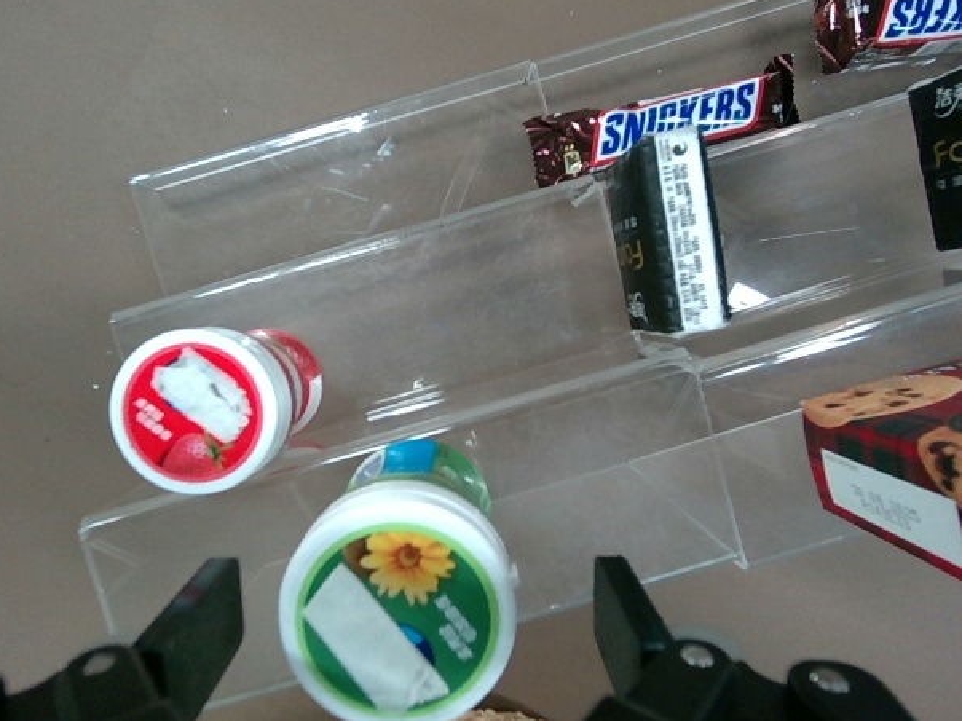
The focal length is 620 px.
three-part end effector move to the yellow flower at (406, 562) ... left 2 millimetres, up 9 millimetres, back 17 millimetres
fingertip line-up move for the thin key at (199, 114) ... not visible
